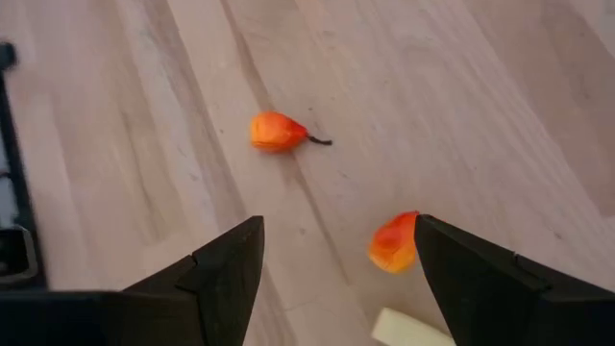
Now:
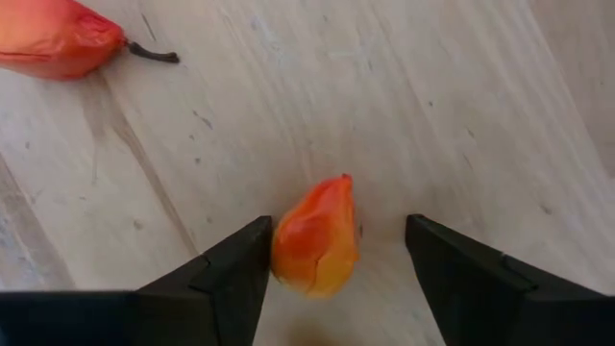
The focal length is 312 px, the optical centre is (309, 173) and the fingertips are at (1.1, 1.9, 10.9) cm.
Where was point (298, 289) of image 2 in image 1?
[382, 264]
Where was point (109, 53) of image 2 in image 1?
[299, 141]
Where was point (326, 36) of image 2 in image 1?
[413, 132]
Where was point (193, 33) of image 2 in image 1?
[341, 130]
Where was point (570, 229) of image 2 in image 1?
[576, 249]
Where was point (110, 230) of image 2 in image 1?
[287, 233]
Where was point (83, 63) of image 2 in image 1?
[288, 146]
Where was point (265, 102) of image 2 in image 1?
[377, 166]
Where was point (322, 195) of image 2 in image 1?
[402, 219]
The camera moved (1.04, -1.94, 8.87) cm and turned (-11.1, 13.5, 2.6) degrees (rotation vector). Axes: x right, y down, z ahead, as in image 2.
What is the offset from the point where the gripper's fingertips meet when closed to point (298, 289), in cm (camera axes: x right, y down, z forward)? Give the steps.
Match in image 1: (382, 264)
Lens distortion: small
With the camera's turn undone = (382, 264) rotated by (11.1, -13.5, -2.6) degrees = (308, 198)
Disparity in y = 198 - 289 = -91 px
Pixels from centre = 198 - 173 = 25 px
Depth = (focal length · move down - pixels from centre · move ahead) / disparity = (312 · (-1.94) - 25 · 8.87) / (-91) = (-605.28 - 221.75) / (-91) = -827.03 / (-91) = 9.1 cm
Right of the camera = (x - centre x) · depth / focal length = (298 - 309) · 9.1 / 312 = -0.3 cm
Down from the camera = (y - centre y) · depth / focal length = (289 - 173) · 9.1 / 312 = 3.4 cm
From the fingertips = (right, down, depth) - fingertips = (-0.3, 3.4, 9.1) - (1.1, 1.9, 10.9) = (-1.4, 1.5, -1.8) cm
Is that point where the fingertips would close? yes
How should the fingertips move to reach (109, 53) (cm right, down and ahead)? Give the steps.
Match in image 1: (299, 141)
Lens distortion: small
With the camera's turn undone = (299, 141) rotated by (11.1, -13.5, -2.6) degrees = (218, 77)
Disparity in x = 218 - 109 = 109 px
Pixels from centre = 218 - 309 = -91 px
Depth = (focal length · move right - pixels from centre · move ahead) / disparity = (312 · 1.04 - (-91) · 8.87) / 109 = (324.48 - (-807.17)) / 109 = 1131.65 / 109 = 10.4 cm
Right of the camera ≈ -6.8 cm
Down from the camera ≈ -4.1 cm
From the fingertips = (right, down, depth) - fingertips = (-6.8, -4.1, 10.4) - (1.1, 1.9, 10.9) = (-7.9, -6.0, -0.5) cm
Is that point where the fingertips would close? no
